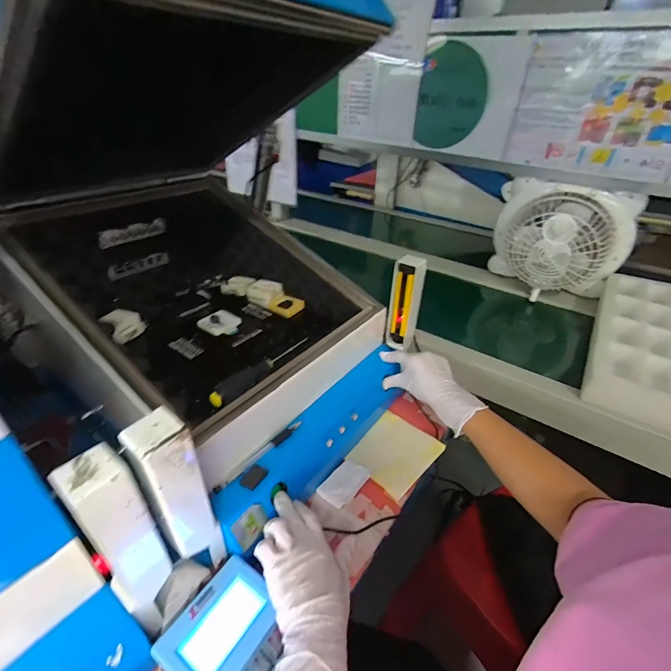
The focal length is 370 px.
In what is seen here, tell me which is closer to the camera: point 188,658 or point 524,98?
point 188,658

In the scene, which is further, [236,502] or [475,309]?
[475,309]

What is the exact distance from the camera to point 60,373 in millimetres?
604

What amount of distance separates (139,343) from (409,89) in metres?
0.743

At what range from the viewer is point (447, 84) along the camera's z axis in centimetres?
73.8

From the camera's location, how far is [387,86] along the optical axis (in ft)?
2.695

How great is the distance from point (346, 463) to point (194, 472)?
0.266 m

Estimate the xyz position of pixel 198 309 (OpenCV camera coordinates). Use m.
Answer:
(-0.230, -0.044, 0.628)

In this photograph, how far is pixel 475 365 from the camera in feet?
2.057

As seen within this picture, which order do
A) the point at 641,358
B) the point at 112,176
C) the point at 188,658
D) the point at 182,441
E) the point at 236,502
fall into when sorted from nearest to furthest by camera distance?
the point at 182,441 < the point at 188,658 < the point at 236,502 < the point at 641,358 < the point at 112,176

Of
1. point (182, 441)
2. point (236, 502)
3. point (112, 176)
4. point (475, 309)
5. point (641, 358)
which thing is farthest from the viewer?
point (475, 309)

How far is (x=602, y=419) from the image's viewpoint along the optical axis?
54.4 cm

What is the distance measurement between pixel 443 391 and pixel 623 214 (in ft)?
1.909

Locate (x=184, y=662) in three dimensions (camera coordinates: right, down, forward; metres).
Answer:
(-0.132, 0.284, 0.325)

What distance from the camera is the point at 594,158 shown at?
700mm

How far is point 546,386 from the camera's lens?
58.5 centimetres

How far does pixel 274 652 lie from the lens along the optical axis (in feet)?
1.129

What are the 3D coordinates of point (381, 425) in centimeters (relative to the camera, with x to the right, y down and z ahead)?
(7.6, 14.9, 61.6)

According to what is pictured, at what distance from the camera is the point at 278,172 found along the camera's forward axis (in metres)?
1.118

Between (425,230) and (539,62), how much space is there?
681 millimetres

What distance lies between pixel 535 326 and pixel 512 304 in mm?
72

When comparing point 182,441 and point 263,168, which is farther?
point 263,168

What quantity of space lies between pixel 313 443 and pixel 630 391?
17.35 inches
